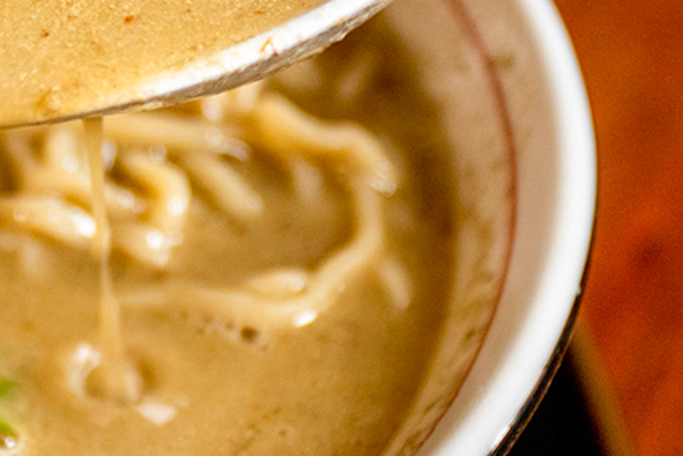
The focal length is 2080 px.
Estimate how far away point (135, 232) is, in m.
0.251
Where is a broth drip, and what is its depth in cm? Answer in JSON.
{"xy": [113, 352], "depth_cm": 23.5}
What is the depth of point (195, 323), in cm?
24.0
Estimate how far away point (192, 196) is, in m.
0.258
